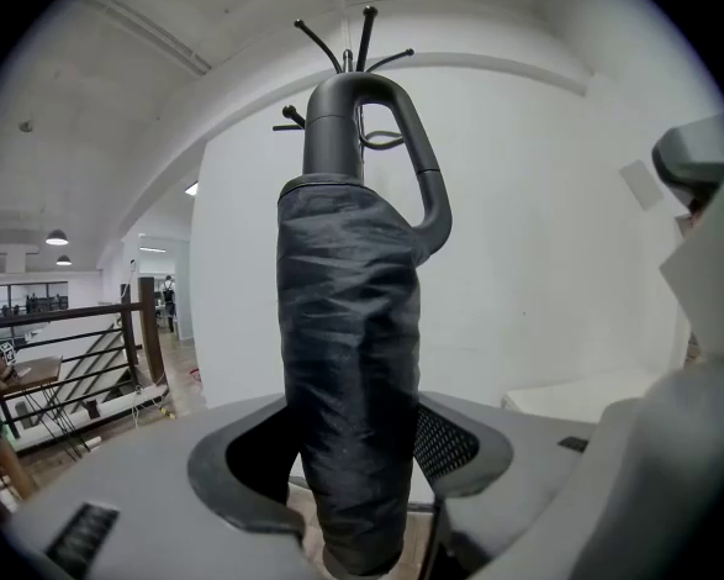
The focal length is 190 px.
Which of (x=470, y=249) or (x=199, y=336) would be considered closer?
(x=470, y=249)

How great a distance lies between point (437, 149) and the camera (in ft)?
1.879

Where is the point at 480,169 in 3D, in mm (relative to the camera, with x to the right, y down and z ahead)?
(422, -430, 541)

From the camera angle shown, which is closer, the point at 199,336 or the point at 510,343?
the point at 510,343

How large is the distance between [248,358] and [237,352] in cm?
8.1

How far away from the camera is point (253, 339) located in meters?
0.758

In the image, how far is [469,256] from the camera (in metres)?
0.563

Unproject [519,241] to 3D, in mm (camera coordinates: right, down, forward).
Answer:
(534, -168, 519)

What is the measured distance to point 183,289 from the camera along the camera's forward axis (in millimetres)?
3379

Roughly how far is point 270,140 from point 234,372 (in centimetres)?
120.8

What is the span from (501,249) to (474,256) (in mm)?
100

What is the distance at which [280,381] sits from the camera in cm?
72.2

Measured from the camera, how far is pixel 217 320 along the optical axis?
2.691 ft

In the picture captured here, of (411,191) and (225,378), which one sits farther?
(225,378)

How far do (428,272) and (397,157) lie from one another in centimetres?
44.0

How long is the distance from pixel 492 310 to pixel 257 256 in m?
0.941

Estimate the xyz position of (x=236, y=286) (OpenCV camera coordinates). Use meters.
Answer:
(-0.598, -0.019, 0.781)

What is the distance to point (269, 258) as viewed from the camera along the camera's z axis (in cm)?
73.2

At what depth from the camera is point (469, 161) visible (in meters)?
0.549

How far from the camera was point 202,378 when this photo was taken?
875mm

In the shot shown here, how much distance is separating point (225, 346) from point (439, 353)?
100.5cm

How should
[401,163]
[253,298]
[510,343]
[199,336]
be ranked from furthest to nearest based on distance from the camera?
[199,336], [253,298], [401,163], [510,343]

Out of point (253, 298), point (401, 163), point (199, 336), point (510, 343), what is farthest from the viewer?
point (199, 336)
